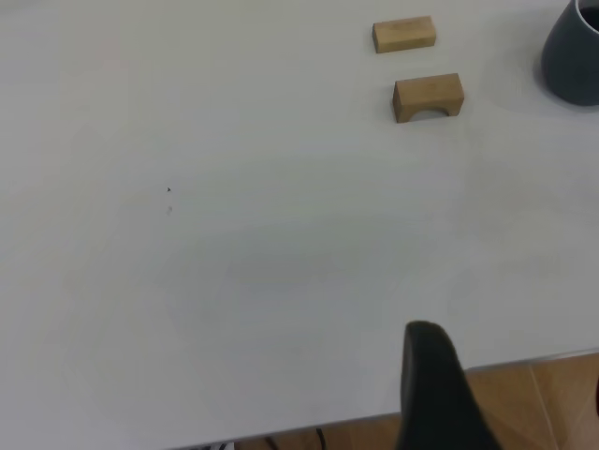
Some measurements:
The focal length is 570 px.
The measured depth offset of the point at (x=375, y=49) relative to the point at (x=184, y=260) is 3.6 inches.
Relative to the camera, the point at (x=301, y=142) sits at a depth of 22.1 inches.
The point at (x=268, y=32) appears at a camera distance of 24.5 inches.
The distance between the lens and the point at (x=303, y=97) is 23.0 inches.
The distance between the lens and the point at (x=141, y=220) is 21.0 inches.
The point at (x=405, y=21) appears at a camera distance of 23.6 inches.
